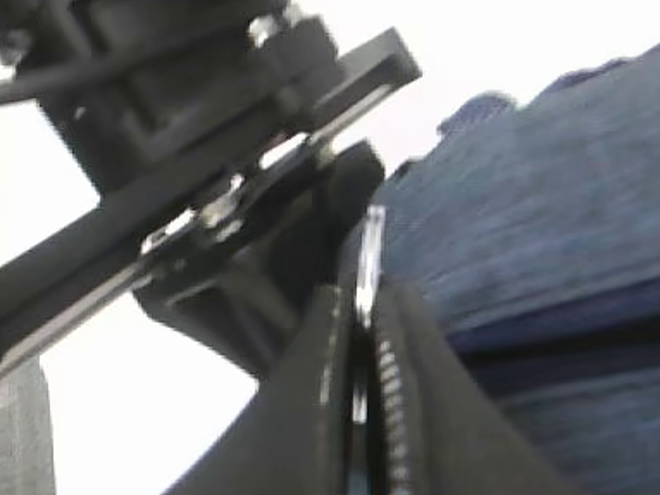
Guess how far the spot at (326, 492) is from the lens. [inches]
Maybe 2.9in.
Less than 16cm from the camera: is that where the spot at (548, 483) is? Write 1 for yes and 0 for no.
1
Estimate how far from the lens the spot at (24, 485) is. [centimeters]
141.6cm, roughly.
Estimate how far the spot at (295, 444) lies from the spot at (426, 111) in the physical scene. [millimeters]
About 371mm apart.
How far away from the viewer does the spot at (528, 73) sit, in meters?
Approximately 0.432m.
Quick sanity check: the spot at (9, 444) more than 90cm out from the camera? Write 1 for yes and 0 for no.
1
